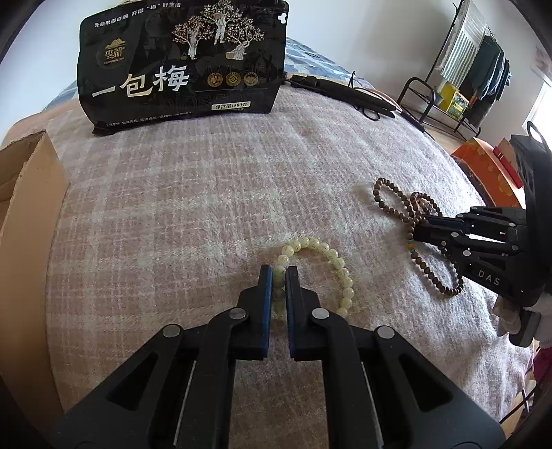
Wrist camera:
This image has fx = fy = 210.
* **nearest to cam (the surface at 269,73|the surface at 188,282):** The surface at 188,282
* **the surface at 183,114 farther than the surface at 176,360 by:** 14.7 cm
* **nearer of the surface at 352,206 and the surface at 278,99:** The surface at 352,206
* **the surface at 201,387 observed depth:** 4.3 cm
